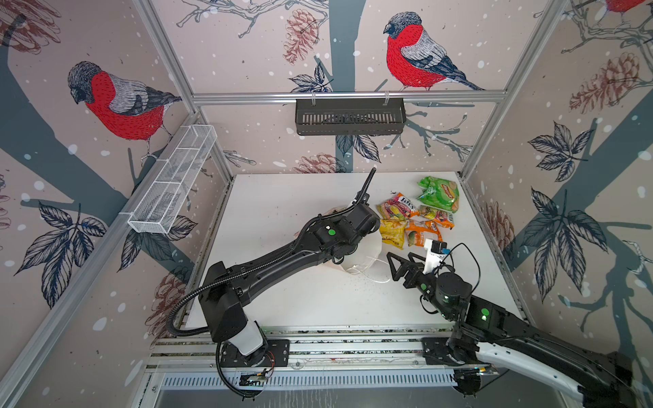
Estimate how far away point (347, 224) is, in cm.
57.2
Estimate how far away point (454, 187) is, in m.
1.114
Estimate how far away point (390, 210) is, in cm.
104.9
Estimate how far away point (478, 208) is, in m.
1.158
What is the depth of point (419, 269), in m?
0.623
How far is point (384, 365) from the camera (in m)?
0.728
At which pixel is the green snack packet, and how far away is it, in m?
(443, 193), 1.043 m
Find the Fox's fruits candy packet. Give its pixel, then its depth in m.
(400, 206), 1.062 m
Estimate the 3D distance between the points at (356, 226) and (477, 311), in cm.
33.1
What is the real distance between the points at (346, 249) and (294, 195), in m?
0.654
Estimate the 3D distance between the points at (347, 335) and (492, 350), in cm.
40.8
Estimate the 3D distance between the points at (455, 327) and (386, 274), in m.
0.276
